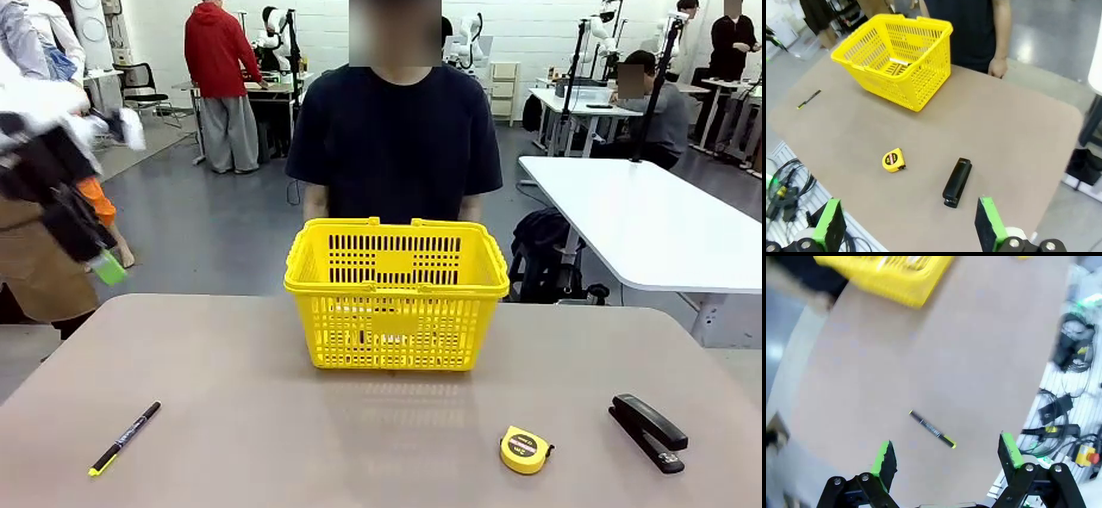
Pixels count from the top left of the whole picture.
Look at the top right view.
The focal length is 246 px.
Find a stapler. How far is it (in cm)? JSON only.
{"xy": [957, 181], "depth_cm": 55.3}
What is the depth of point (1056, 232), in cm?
113.2
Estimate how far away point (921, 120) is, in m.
0.744
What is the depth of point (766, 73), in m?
3.483
